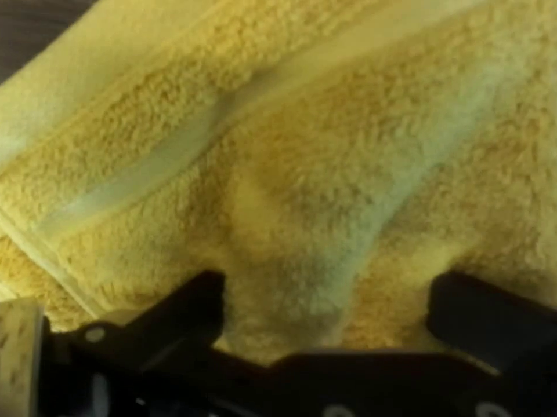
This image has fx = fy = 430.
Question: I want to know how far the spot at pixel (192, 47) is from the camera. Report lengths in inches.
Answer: 4.3 in

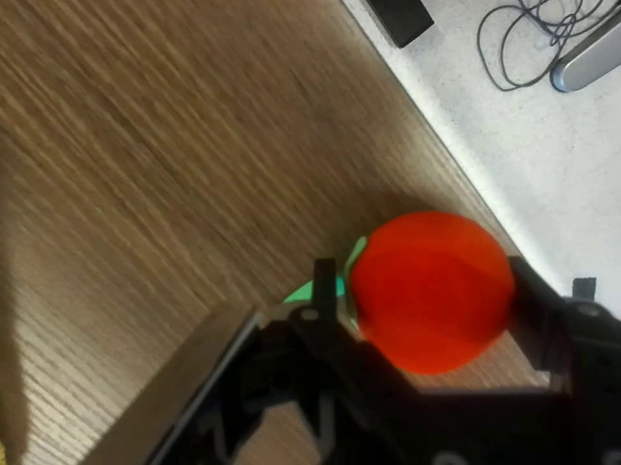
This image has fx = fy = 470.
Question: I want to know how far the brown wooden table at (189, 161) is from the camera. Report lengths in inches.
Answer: 6.4 in

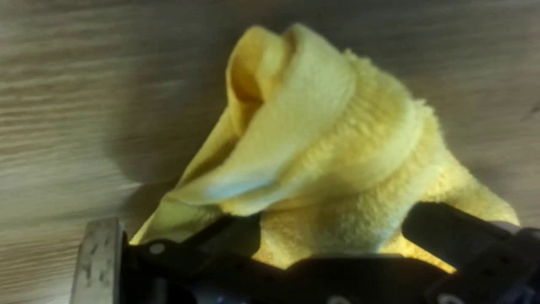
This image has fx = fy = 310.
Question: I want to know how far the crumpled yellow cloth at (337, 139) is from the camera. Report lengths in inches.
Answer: 4.1 in

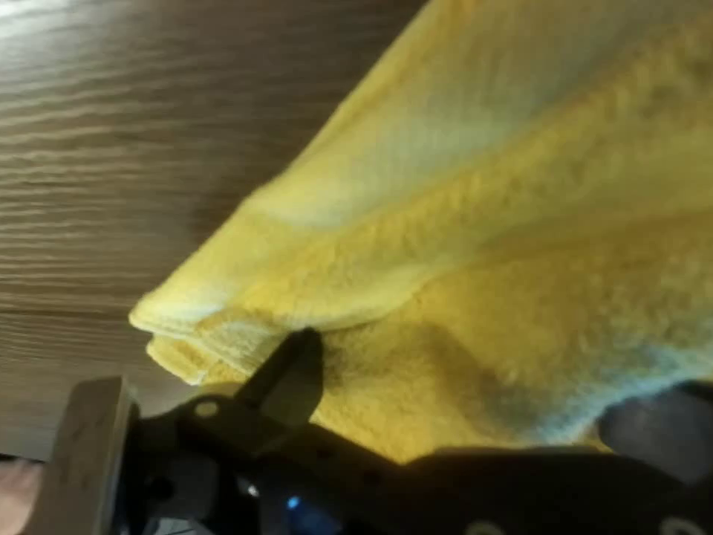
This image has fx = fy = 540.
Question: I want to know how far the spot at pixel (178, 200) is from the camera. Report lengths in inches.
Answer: 5.2 in

